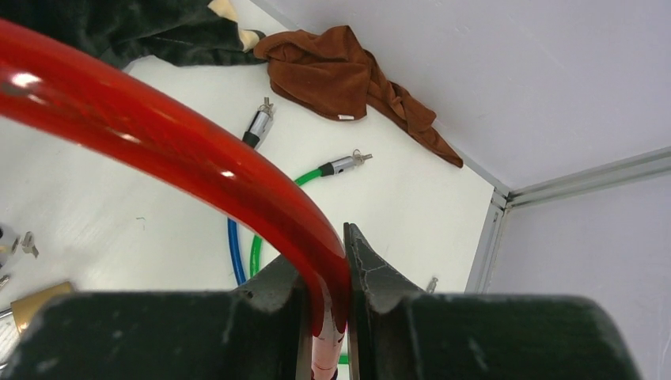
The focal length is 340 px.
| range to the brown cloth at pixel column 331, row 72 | 56.5 cm |
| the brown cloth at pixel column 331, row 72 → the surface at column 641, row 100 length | 44.3 cm |
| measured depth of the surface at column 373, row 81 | 60.4 cm |
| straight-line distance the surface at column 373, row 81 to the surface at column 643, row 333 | 52.3 cm |
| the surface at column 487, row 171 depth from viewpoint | 71.1 cm |
